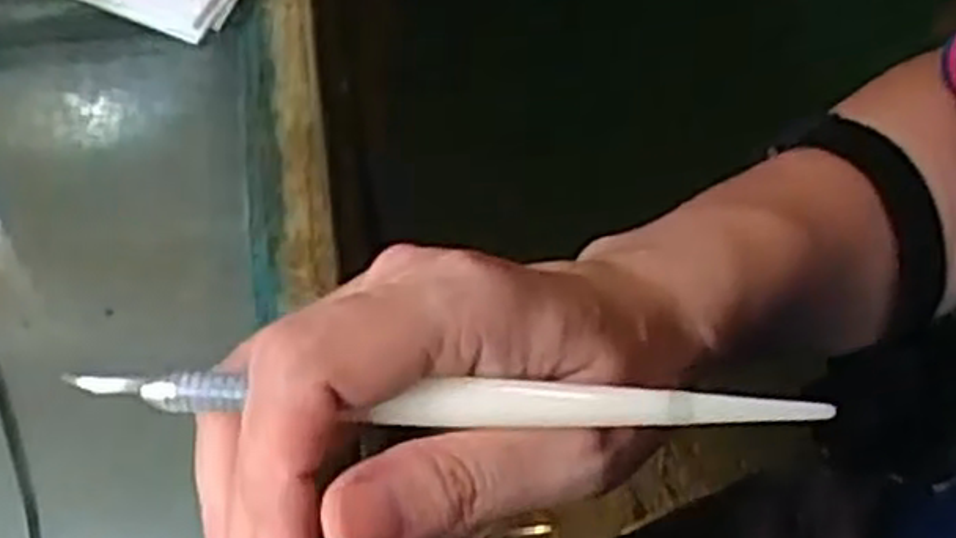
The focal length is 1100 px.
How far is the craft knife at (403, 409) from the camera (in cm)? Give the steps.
Edge pixels: (91, 394), (830, 404)
Actual size across the view ≈ 14.8 cm
Apparent size = √((830 − 91)² + (404 − 394)²) = 739 px
Distance from the camera = focal length × actual size / apparent size = 1100 × 14.8 / 739 = 22.0 cm
